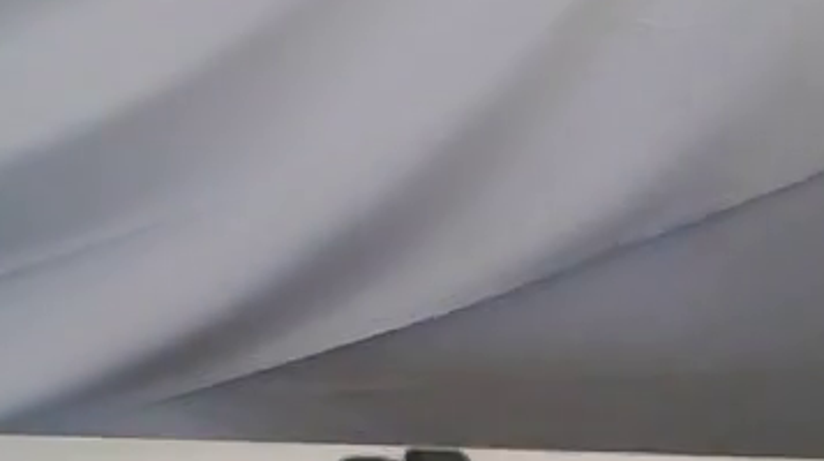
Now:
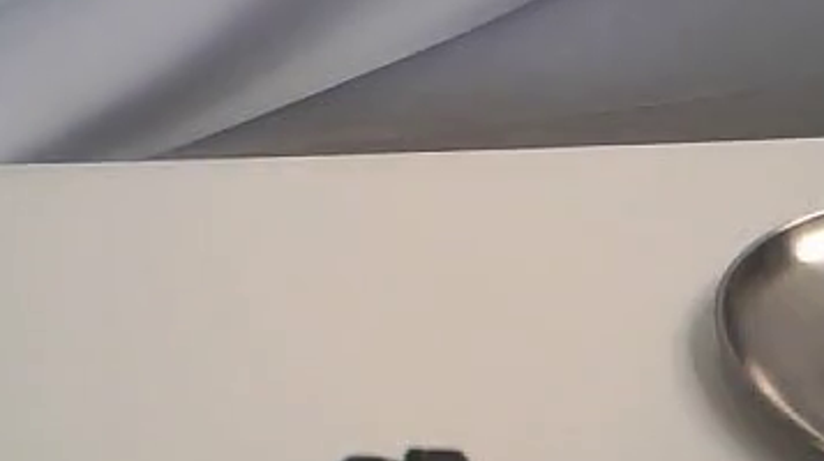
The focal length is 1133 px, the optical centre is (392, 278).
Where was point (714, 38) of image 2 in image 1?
[710, 323]
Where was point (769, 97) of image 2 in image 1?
[761, 376]
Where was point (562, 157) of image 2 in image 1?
out of view
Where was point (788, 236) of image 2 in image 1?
out of view
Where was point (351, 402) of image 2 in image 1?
out of view
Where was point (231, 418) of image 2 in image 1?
out of view
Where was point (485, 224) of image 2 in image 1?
out of view
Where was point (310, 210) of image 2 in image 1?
out of view
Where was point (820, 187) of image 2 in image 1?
out of view
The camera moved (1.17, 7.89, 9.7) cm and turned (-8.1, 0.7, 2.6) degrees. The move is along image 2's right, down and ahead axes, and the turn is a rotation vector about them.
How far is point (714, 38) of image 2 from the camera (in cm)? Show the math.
In image 1: (710, 323)
Lens distortion: small
Corrected for the turn = (710, 323) rotated by (8.1, -0.7, -2.6) degrees = (695, 148)
Shift in y = 148 - 38 = 110 px
Pixels from centre = 148 - 278 = -130 px
Depth = (focal length · move down - pixels from centre · move ahead) / shift = (1133 · 7.89 - (-130) · 9.7) / 110 = (8939.37 - (-1261)) / 110 = 10200.37 / 110 = 92.7 cm
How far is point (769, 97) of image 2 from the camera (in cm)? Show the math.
In image 1: (761, 376)
Lens distortion: small
Corrected for the turn = (761, 376) rotated by (8.1, -0.7, -2.6) degrees = (746, 199)
Shift in y = 199 - 97 = 102 px
Pixels from centre = 199 - 278 = -79 px
Depth = (focal length · move down - pixels from centre · move ahead) / shift = (1133 · 7.89 - (-79) · 9.7) / 102 = (8939.37 - (-766.3)) / 102 = 9705.67 / 102 = 95.2 cm
